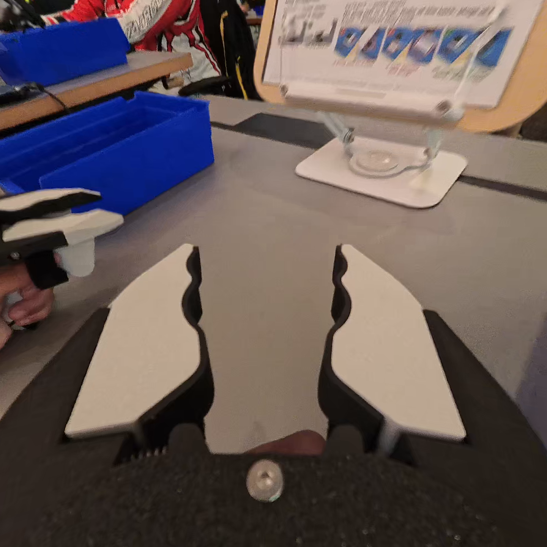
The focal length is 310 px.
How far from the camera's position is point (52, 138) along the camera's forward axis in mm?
509

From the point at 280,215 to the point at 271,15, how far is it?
0.853 ft

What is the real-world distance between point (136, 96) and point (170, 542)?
2.339 feet

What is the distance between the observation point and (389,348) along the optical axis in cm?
7.9

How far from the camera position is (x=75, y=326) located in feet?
1.047

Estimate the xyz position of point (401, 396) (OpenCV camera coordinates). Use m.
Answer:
(0.028, 0.027, 0.067)

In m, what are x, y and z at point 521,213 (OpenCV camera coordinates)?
(0.300, -0.073, 0.373)

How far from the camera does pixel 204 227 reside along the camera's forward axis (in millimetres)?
420

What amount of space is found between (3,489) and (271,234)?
1.172 ft

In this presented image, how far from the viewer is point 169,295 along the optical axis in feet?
0.310

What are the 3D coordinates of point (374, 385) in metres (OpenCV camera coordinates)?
(0.023, 0.025, 0.069)

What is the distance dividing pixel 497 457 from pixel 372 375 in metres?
0.025

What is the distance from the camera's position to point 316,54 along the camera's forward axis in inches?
14.58

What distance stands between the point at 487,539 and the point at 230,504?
37 mm

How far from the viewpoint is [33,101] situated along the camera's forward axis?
2.082 feet

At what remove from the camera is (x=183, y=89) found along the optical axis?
120.0 cm

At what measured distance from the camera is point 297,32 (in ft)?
1.247
